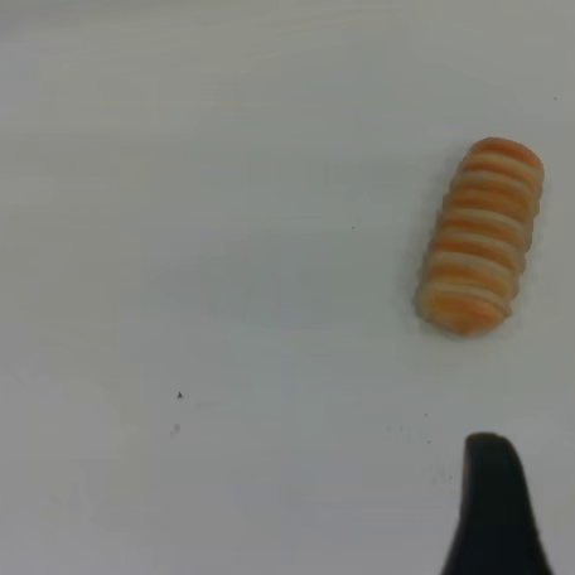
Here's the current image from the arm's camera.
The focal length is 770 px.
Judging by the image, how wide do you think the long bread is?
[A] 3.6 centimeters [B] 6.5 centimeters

B

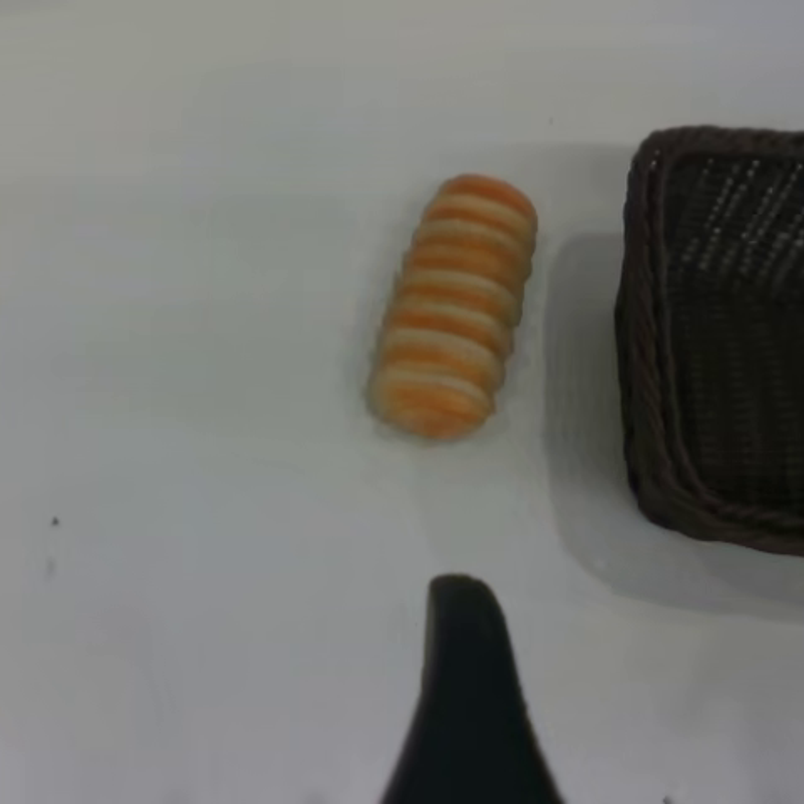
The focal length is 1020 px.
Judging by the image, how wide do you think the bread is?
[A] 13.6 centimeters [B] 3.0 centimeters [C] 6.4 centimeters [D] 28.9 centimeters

C

